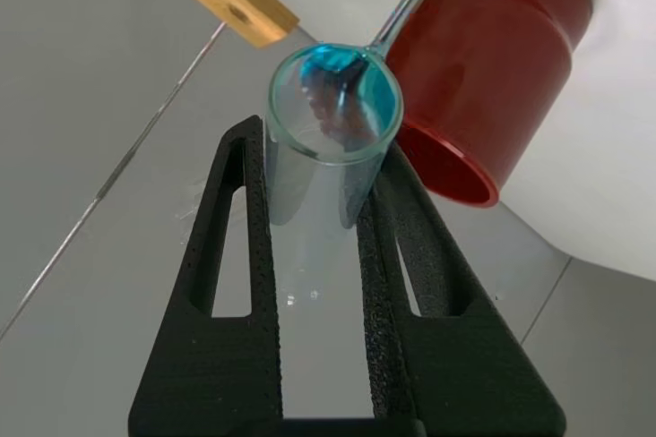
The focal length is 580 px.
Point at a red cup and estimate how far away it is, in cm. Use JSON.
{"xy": [479, 59], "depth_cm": 21.9}
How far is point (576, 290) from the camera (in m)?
0.58
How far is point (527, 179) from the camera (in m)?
0.45
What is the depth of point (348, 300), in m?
0.50
